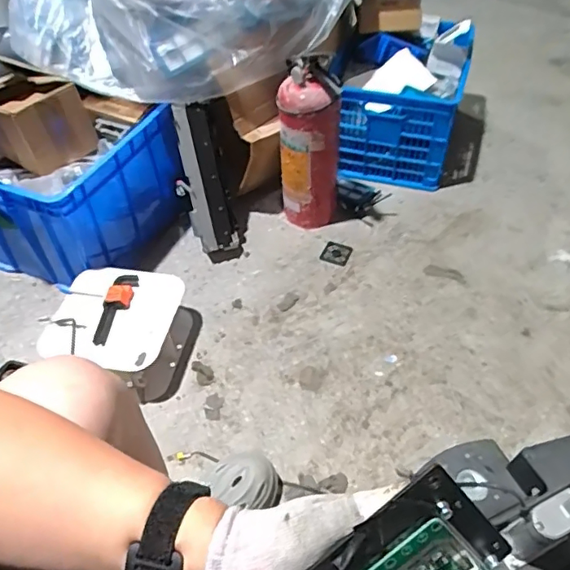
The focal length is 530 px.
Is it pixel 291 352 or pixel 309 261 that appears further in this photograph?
pixel 309 261

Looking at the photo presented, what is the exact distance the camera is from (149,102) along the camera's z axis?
122.3cm

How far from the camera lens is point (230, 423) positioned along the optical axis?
999 mm

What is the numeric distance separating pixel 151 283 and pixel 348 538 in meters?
0.884

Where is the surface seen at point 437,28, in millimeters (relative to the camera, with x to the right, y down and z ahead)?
(428, -721, 1483)

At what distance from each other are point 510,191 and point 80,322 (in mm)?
1106

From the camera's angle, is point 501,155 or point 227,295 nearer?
point 227,295

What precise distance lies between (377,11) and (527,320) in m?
0.900

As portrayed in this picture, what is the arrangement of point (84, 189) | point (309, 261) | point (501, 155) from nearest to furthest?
point (84, 189) → point (309, 261) → point (501, 155)

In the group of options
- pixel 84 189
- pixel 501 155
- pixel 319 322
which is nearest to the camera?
pixel 84 189

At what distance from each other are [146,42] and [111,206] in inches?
15.14

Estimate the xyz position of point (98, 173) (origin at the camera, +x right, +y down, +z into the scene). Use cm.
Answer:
(-37.9, -22.5, 107.1)

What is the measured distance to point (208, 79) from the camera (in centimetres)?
116.8

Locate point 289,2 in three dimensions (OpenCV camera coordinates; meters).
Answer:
(0.010, -0.605, 1.131)

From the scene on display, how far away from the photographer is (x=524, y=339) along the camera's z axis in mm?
1101

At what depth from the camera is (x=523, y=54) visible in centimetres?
187.0

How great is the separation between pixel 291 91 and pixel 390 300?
1.661ft

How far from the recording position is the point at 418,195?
4.811 feet

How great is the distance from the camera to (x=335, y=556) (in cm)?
28.6

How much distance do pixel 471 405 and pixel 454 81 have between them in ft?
2.743

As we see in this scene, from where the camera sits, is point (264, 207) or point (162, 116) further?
point (264, 207)

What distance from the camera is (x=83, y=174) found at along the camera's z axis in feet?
3.511

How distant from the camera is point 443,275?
4.065 feet
